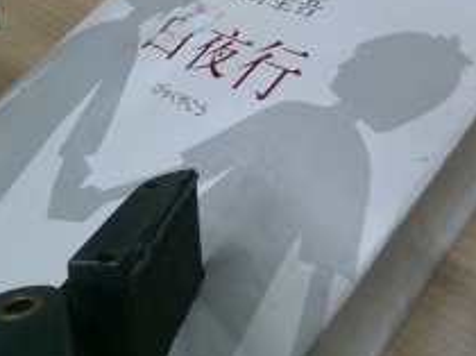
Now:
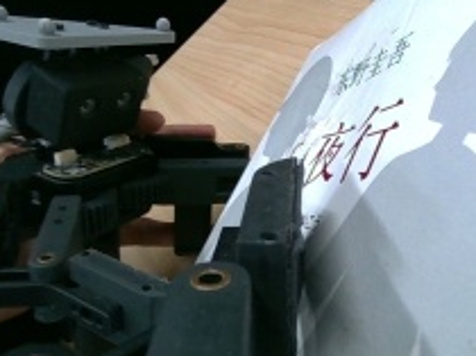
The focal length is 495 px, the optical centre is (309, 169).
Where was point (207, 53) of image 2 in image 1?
out of view
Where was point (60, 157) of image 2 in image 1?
out of view
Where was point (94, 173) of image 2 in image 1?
out of view
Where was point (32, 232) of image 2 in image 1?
out of view
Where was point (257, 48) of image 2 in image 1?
out of view
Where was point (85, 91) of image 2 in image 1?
out of view
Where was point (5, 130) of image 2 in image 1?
out of view
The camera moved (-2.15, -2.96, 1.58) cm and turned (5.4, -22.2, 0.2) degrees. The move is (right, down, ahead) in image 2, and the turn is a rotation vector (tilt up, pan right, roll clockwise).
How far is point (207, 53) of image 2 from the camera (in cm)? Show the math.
In image 1: out of view, so can't triangulate
Depth ≈ 46.0 cm
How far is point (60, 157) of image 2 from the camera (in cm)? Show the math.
In image 1: out of view, so can't triangulate
Depth ≈ 19.2 cm
